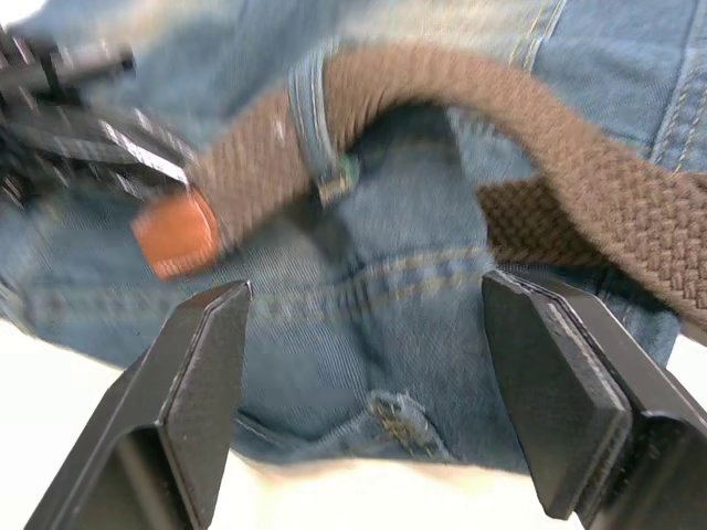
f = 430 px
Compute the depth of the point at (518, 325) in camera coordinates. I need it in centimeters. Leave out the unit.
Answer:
8.3
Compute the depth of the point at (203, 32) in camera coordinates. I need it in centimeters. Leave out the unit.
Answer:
24.4
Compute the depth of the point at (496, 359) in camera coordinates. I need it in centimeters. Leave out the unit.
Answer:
9.3
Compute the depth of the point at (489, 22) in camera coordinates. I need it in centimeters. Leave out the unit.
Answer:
19.2
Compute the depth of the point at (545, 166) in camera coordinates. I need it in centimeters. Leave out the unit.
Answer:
9.9
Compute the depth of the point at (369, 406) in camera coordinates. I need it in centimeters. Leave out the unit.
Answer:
12.3
